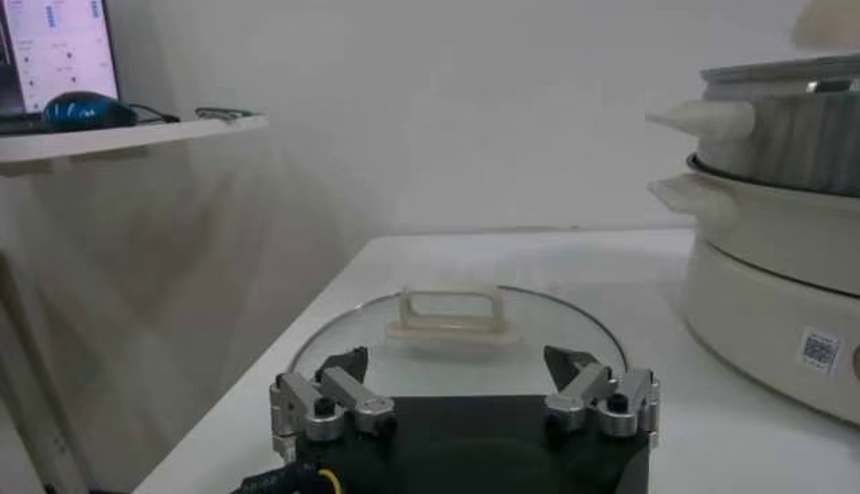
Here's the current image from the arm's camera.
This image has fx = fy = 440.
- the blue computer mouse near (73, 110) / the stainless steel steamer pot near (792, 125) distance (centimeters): 59.1
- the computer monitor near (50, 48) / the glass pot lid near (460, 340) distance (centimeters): 76.2
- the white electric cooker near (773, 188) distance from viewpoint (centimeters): 26.8
